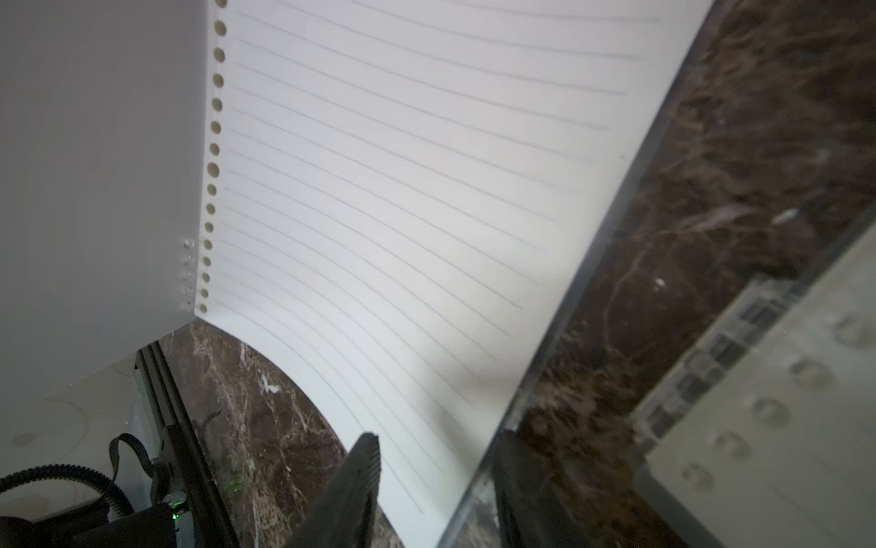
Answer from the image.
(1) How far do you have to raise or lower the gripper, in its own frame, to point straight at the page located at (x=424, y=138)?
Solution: It's 7.9 cm up.
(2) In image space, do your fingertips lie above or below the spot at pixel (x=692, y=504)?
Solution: In the photo, the fingertips are above the spot at pixel (x=692, y=504).
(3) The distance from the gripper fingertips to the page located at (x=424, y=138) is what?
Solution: The fingertips are 9.4 cm from the page.
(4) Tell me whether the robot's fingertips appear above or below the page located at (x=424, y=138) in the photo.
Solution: In the photo, the robot's fingertips are below the page located at (x=424, y=138).
